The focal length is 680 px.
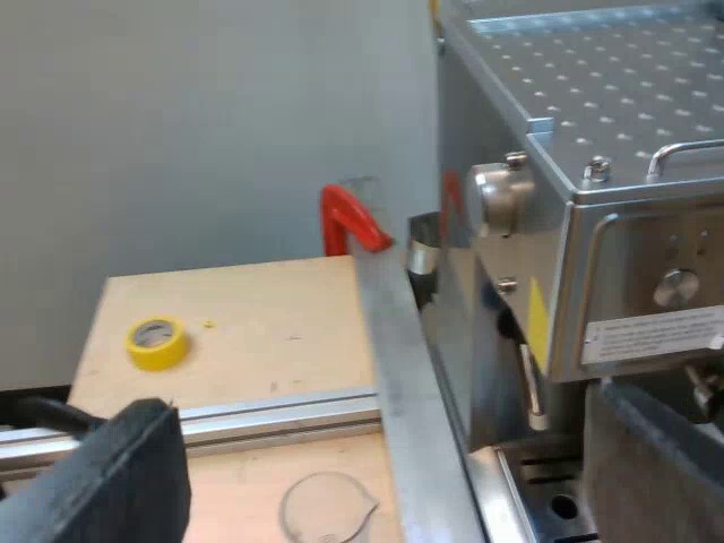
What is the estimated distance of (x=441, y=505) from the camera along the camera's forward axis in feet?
1.554

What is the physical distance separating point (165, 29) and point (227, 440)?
0.432m

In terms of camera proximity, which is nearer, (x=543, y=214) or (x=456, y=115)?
(x=543, y=214)

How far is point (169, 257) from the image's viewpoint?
86.6 cm

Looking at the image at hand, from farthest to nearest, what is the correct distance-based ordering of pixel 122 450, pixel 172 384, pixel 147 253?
pixel 147 253, pixel 172 384, pixel 122 450

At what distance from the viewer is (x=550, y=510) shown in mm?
458

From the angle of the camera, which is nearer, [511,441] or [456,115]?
[456,115]

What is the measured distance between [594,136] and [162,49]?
569mm

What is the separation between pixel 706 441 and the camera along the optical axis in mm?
93

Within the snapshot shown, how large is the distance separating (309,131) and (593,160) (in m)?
0.569

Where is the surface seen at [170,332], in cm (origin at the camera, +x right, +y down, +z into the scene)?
(-19.8, 4.3, 67.9)

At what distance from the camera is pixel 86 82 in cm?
74.1

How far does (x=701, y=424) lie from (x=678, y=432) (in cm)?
33.8

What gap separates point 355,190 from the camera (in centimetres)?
79.3

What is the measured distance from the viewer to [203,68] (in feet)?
2.455

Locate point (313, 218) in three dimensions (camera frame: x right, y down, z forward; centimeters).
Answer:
(-7.2, -8.8, 86.1)

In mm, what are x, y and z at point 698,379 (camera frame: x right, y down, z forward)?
(170, 47, 359)

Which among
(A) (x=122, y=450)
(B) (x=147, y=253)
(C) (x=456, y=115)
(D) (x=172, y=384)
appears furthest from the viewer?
(B) (x=147, y=253)

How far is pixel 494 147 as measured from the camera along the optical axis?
0.357 m

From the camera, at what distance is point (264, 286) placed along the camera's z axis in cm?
76.6

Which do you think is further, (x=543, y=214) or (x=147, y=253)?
(x=147, y=253)

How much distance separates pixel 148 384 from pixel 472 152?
0.403m

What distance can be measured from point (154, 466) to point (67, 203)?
2.583 feet
